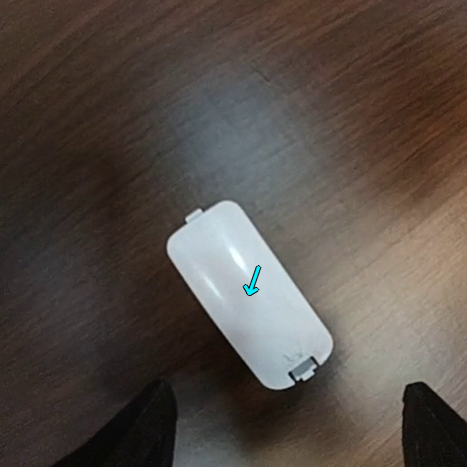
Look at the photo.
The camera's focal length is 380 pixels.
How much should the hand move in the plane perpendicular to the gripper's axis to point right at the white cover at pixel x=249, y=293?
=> 0.5 inches to the left, 0.5 inches up
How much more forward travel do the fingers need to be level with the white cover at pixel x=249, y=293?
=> 1.3 inches
